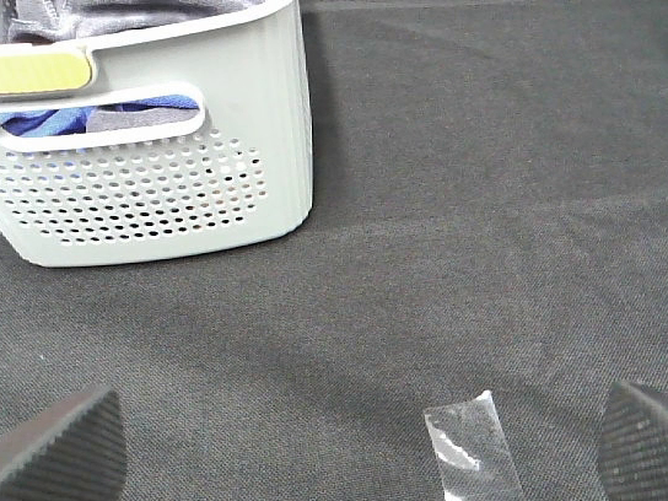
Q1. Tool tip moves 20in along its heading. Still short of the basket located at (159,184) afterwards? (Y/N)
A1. N

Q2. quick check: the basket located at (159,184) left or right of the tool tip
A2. left

